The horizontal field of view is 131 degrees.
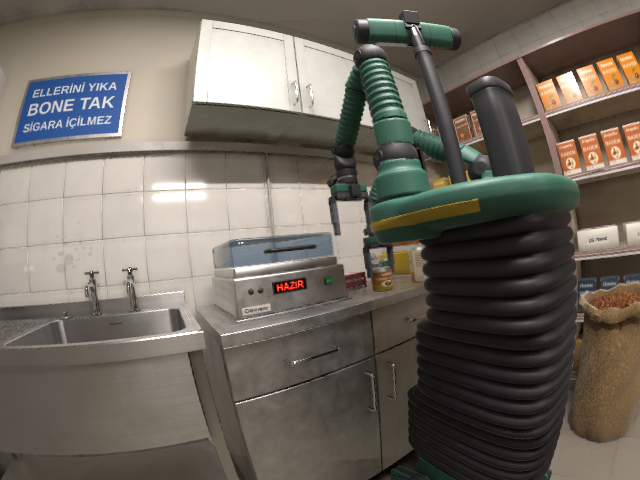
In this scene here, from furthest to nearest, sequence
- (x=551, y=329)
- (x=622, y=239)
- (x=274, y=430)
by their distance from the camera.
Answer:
(x=622, y=239)
(x=274, y=430)
(x=551, y=329)

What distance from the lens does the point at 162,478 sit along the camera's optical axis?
722 mm

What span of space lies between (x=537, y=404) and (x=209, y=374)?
1.19m

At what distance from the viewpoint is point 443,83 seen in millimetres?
2148

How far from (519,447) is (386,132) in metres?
0.81

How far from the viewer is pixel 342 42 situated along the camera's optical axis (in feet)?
5.94

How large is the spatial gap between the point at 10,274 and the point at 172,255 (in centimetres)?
84.5

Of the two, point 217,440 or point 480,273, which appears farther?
point 217,440

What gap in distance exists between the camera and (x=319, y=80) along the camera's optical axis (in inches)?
50.62

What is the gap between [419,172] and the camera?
1.905ft

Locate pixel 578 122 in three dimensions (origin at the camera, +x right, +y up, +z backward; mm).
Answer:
(1711, 778, -1179)

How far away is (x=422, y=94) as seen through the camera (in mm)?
2340

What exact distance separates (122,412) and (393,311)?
0.91 meters

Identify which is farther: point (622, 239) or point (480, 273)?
point (622, 239)

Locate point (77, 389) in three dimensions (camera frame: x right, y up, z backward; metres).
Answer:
(-0.580, -0.358, -0.424)

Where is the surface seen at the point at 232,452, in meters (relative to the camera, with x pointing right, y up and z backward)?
(-0.411, -0.999, -1.012)

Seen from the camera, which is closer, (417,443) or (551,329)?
(551,329)

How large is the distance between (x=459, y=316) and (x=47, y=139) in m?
1.73

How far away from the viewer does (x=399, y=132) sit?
59.3 cm

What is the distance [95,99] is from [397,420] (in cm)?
200.5

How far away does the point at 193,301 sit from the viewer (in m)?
1.16

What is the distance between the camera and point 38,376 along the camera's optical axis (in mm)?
369

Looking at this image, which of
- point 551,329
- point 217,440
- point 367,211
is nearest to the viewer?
point 551,329
